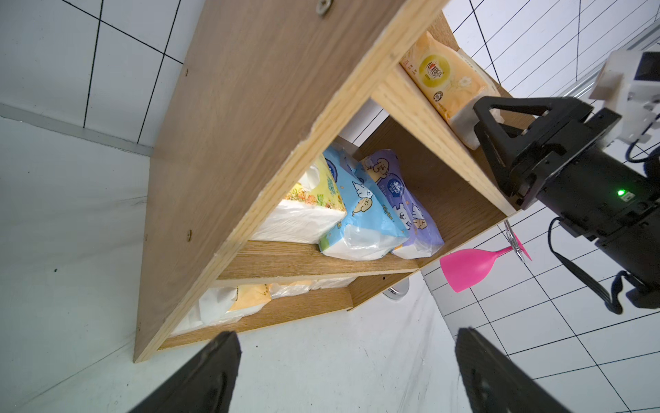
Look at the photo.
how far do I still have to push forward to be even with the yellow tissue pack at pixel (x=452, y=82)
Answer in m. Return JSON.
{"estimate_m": 0.220}

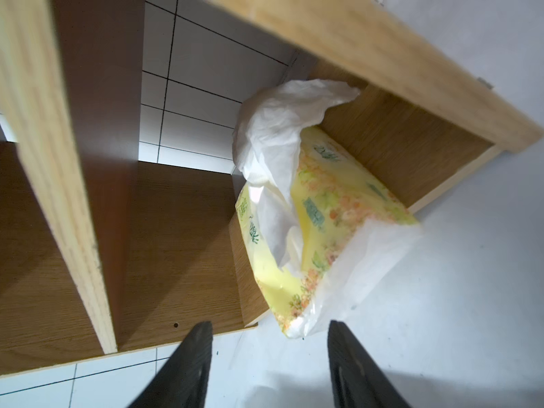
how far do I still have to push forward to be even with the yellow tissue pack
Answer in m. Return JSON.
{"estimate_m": 0.039}

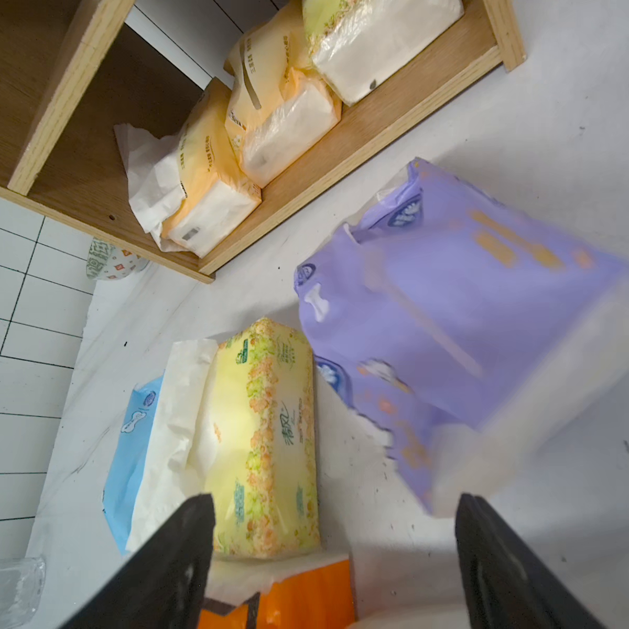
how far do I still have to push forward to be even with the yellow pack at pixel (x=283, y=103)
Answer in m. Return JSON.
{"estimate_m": 0.229}

